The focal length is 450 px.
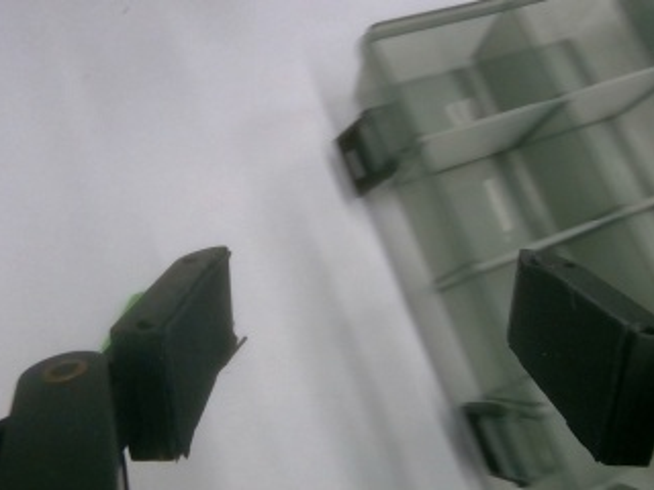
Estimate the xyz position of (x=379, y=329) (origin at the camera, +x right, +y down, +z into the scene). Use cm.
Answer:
(2.1, 3.4, 17.8)

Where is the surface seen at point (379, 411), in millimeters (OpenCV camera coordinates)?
(20, 64, 170)

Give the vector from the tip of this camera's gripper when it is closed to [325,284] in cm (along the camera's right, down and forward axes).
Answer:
(-1.0, 1.0, 6.8)

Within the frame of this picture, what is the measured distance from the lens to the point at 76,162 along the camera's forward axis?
18.1 centimetres

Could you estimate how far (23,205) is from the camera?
0.571ft

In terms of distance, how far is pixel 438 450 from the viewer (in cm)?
16.9

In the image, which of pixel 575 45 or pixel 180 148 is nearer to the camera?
pixel 180 148

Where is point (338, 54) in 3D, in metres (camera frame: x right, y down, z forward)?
(0.005, -0.090, 0.208)

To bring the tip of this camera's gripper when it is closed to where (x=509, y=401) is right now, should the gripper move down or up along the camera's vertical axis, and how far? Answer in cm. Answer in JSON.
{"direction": "down", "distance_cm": 4.5}

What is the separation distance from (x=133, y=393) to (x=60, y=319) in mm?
120

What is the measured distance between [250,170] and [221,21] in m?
0.08

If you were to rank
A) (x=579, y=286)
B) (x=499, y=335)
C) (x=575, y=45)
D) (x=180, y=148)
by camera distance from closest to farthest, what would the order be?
(x=579, y=286)
(x=499, y=335)
(x=180, y=148)
(x=575, y=45)

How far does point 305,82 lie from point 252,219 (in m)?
0.07

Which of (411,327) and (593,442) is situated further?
(411,327)

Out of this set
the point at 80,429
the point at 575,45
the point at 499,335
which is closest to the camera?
the point at 80,429

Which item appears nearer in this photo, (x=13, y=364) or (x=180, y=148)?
(x=13, y=364)

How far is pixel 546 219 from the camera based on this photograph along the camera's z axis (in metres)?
0.20

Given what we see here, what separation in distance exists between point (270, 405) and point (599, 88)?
175 mm

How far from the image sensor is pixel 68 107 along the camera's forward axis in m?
0.19

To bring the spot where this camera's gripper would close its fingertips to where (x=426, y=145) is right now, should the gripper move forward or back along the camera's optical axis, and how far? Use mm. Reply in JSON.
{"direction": "forward", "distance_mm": 42}

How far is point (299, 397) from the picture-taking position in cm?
16.8

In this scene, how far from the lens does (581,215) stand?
0.18m

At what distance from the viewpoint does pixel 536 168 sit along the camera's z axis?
0.19 metres

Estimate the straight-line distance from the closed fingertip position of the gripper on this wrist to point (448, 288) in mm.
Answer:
70

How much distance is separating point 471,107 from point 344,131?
0.07 m

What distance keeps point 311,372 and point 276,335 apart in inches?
0.76

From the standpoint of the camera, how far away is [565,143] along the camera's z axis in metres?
0.17
